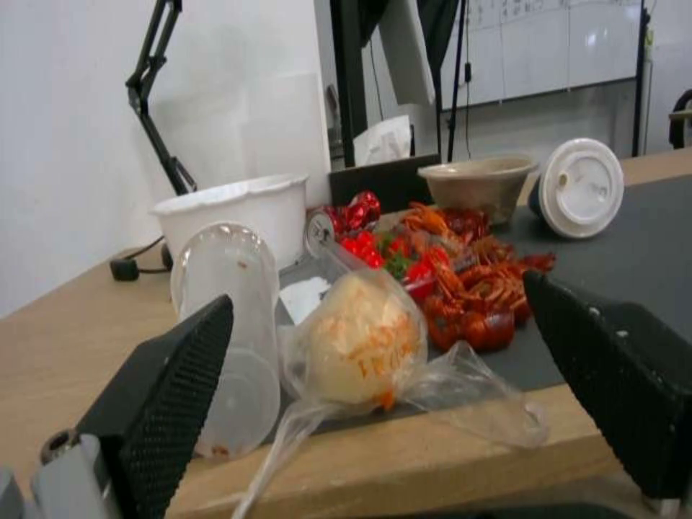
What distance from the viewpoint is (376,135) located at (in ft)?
2.415

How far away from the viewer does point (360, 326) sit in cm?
20.7

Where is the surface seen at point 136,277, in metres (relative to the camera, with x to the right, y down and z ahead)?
(-0.347, 0.012, 0.569)

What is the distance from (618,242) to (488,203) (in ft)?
0.497

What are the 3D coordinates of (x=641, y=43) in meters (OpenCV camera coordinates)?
(2.073, -1.192, 2.474)

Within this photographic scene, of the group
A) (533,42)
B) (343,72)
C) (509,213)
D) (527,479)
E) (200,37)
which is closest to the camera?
(527,479)

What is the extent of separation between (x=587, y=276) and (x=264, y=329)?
0.297 metres

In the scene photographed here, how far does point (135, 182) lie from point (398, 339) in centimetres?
77.7

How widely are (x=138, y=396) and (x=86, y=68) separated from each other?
88.3 centimetres

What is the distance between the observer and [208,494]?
183mm

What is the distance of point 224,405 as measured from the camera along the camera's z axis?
0.629 feet

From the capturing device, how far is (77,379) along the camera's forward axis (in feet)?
1.018

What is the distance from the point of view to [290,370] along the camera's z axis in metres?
0.209

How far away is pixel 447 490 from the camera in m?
0.181

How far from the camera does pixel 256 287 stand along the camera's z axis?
0.804 feet

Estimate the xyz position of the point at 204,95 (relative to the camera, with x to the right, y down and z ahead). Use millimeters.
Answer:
(-308, -274, 743)

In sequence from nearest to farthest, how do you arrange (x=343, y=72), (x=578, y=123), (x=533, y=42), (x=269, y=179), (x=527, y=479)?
1. (x=527, y=479)
2. (x=269, y=179)
3. (x=343, y=72)
4. (x=533, y=42)
5. (x=578, y=123)

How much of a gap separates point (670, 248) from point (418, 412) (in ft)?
1.051

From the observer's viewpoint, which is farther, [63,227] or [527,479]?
[63,227]

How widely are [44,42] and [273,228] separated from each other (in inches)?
25.99

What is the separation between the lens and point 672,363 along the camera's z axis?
0.070 metres

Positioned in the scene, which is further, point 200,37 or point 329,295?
point 200,37
